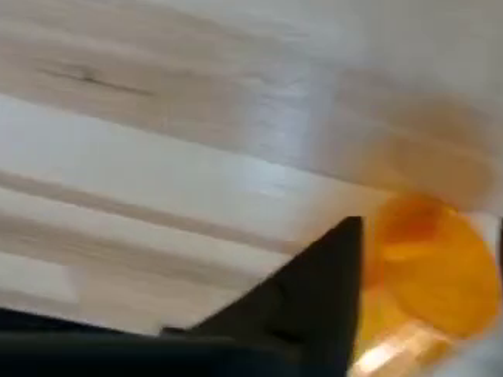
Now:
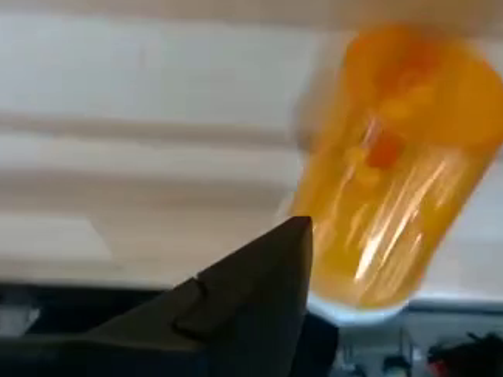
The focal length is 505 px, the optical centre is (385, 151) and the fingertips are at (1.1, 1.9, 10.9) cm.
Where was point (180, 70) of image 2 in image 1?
[204, 181]
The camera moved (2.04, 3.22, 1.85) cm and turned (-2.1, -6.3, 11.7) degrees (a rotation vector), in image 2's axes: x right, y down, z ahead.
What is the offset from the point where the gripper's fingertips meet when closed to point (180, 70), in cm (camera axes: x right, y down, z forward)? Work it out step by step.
In image 1: (204, 181)
Lens distortion: small
Corrected for the turn = (204, 181) rotated by (2.1, 6.3, -11.7) degrees = (272, 191)
Shift in y = 191 - 70 = 121 px
Pixels from centre = 191 - 151 = 40 px
Depth = (focal length · move down - pixels from centre · move ahead) / shift = (505 · 3.22 - 40 · 1.85) / 121 = (1626.1 - 74) / 121 = 1552.1 / 121 = 12.8 cm
Right of the camera = (x - centre x) · depth / focal length = (180 - 385) · 12.8 / 505 = -5.2 cm
Down from the camera = (y - centre y) · depth / focal length = (70 - 151) · 12.8 / 505 = -2.1 cm
Offset = (right, down, depth) - fingertips = (-5.2, -2.1, 12.8) - (1.1, 1.9, 10.9) = (-6.3, -4.0, 1.9) cm
If I closed now, would that point be between the fingertips? no
